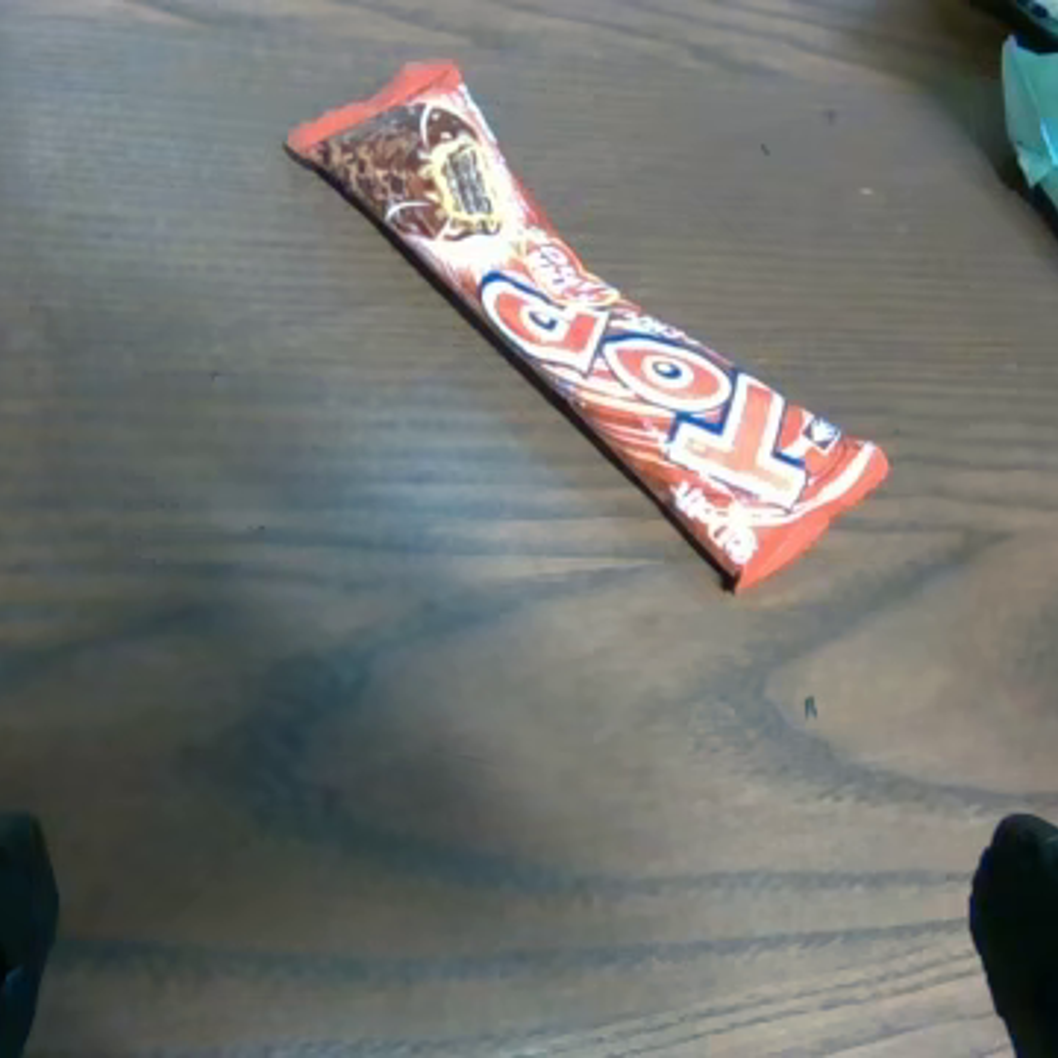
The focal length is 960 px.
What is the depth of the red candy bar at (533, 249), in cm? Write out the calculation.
True size ~ 16.5 cm
Edge pixels: (376, 94), (822, 534)
Apparent size = sqrt((822 - 376)**2 + (534 - 94)**2) = 627 px
Distance = focal length * true size / apparent size = 960 * 16.5 / 627 = 25.3 cm
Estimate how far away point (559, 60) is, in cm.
30.7
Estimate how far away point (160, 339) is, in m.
0.23
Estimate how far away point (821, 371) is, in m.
0.28
